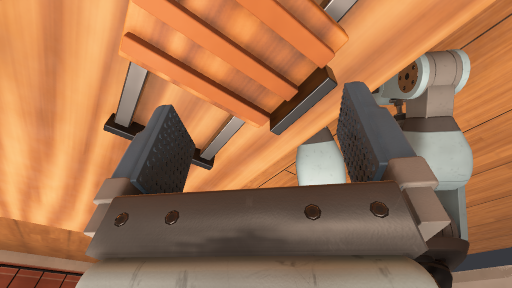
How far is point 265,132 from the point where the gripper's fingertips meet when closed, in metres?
0.25

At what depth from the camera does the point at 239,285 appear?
51 mm

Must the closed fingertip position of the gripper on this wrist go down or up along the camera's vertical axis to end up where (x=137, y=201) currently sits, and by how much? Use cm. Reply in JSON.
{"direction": "down", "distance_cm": 3.5}

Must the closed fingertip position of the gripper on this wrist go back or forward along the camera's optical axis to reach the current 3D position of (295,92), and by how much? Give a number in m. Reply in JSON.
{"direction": "forward", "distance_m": 0.103}

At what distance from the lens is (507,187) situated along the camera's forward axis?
190.0cm

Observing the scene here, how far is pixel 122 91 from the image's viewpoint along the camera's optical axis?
300 millimetres

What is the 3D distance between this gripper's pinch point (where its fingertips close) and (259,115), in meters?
0.13

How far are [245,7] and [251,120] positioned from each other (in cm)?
12.4

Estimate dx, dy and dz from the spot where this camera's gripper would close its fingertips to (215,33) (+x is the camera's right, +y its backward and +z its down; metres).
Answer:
(-0.038, -0.060, -0.084)

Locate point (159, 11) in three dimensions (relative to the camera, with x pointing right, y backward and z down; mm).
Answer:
(-80, -177, -110)

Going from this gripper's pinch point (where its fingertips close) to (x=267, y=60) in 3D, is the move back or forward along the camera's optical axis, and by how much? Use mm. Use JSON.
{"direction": "forward", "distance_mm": 89}

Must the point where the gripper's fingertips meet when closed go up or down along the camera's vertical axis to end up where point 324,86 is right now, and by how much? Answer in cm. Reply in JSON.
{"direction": "up", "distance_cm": 4.0}

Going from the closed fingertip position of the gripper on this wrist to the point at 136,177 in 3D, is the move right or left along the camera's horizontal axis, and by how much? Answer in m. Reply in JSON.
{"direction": "left", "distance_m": 0.052}

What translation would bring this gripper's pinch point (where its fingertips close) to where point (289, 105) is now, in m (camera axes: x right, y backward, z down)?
(0.036, -0.108, -0.028)

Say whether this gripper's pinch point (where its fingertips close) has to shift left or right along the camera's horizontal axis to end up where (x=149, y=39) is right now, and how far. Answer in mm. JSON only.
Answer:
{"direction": "left", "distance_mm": 105}

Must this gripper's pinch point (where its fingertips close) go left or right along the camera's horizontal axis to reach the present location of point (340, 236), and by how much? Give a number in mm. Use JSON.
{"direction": "right", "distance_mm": 21}

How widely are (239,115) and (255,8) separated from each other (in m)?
0.13

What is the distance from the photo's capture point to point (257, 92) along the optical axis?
0.25 meters

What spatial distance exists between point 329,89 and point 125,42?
0.647 feet

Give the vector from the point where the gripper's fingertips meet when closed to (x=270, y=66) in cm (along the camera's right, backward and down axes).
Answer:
(1.4, -9.4, -6.6)
